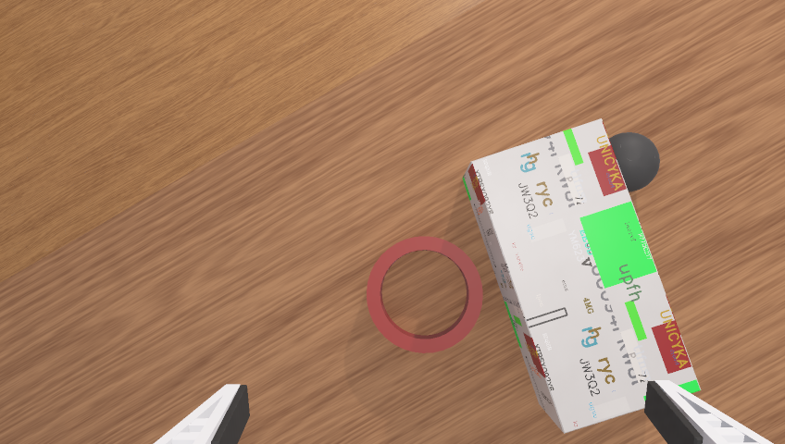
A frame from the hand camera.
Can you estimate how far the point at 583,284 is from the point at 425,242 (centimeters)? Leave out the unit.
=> 13.5
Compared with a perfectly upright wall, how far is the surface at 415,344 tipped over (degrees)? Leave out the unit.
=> 90
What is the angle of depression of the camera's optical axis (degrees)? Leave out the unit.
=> 85
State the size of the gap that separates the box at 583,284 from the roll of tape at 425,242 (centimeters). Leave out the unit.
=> 1.5
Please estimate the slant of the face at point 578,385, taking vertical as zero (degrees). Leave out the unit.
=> 90
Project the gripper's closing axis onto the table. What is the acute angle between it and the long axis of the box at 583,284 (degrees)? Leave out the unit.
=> 73
